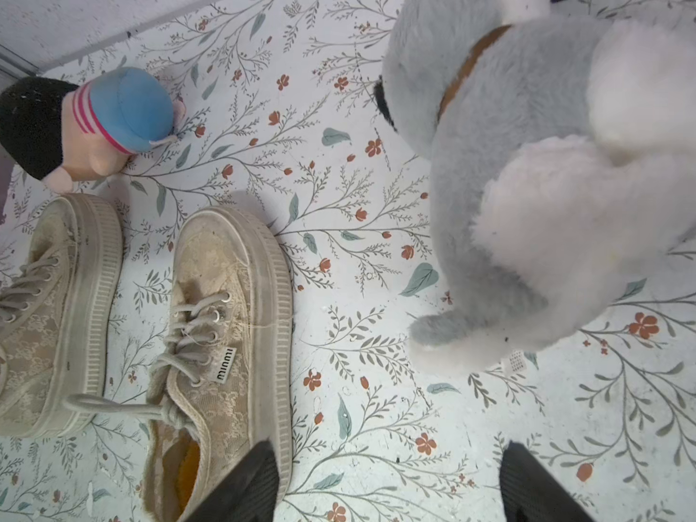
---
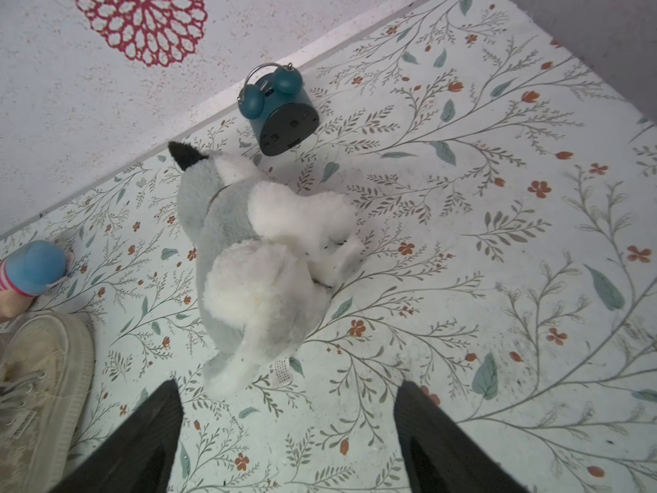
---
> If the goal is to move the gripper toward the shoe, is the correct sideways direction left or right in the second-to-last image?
Left.
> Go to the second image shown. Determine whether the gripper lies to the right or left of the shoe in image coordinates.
Right.
